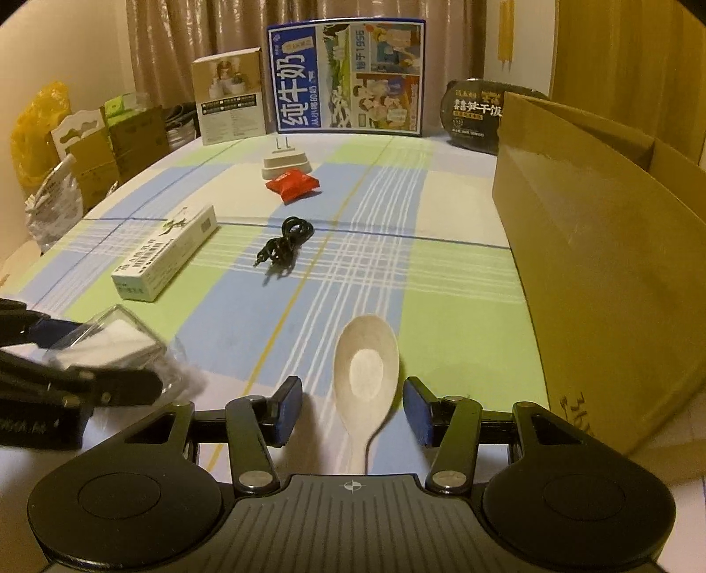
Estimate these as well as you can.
Give the depth of the long white carton at (167,255) relative to the camera. [inches]
approx. 9.6 in

which of the checked bench at (441,273) and the white plug at (285,163) does the camera see from farther away
the white plug

Find out if the cardboard box at (595,247) is farther than 9 in from the camera
no

Does the pale spoon at (366,370) sit beyond the 3.2 in mark from the camera?
yes

So which is further, the surface at (365,442) or the surface at (332,301)?
the surface at (332,301)

